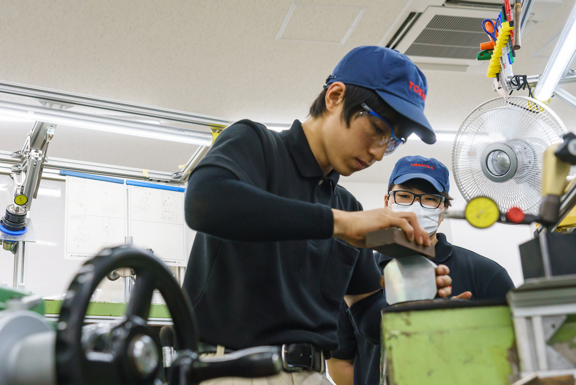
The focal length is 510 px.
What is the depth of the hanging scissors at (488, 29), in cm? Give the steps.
Edges: (481, 22), (496, 40)
True size parallel to the image plane: about 10.2 cm
Apparent size = sqrt((496 - 481)^2 + (40 - 22)^2) = 23 px
Distance from the camera = focal length * true size / apparent size = 510 * 10.2 / 23 = 226.2 cm
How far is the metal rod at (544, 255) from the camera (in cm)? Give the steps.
Edges: (542, 229), (548, 277)
True size parallel to the image plane: about 8.0 cm
Apparent size = sqrt((548 - 542)^2 + (277 - 229)^2) = 48 px
Distance from the camera = focal length * true size / apparent size = 510 * 8.0 / 48 = 85.0 cm
